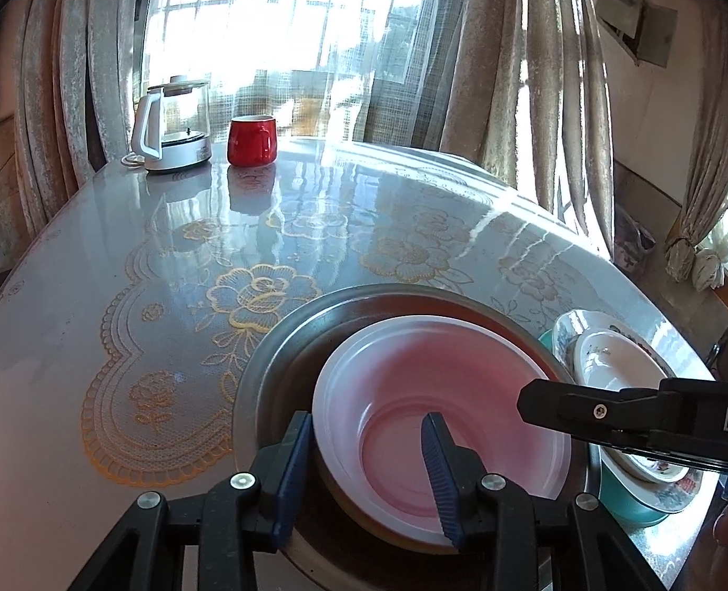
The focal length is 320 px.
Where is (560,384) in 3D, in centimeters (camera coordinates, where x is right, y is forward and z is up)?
(7.4, 10.2, -3.1)

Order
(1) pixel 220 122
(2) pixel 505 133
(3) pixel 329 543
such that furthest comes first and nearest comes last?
(2) pixel 505 133 → (1) pixel 220 122 → (3) pixel 329 543

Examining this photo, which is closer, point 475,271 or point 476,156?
point 475,271

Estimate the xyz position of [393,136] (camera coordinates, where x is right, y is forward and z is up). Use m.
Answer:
(0.101, 1.047, 0.567)

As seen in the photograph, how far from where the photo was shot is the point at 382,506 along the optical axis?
0.089m

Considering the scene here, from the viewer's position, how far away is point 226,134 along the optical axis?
840 millimetres

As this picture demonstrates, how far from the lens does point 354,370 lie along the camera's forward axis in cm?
14.0

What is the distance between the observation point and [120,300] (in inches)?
8.48

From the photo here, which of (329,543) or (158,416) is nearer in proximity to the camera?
(329,543)

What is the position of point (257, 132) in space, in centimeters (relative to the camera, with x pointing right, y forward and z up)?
(-17.2, 46.1, 27.1)

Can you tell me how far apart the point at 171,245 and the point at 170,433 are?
21.3 centimetres

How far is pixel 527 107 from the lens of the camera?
815mm

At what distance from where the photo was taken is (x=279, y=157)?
0.568 m

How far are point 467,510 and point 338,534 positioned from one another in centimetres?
4.9

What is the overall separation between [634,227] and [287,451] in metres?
2.284

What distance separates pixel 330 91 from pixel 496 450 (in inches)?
41.30

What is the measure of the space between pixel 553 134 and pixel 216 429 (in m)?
1.171

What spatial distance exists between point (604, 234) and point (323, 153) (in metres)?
1.365

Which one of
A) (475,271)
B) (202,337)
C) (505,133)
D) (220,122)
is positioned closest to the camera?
(202,337)

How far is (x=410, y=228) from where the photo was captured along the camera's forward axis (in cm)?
39.1

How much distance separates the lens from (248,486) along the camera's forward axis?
0.219 ft

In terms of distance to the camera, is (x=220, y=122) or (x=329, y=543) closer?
(x=329, y=543)

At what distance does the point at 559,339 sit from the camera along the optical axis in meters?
0.203
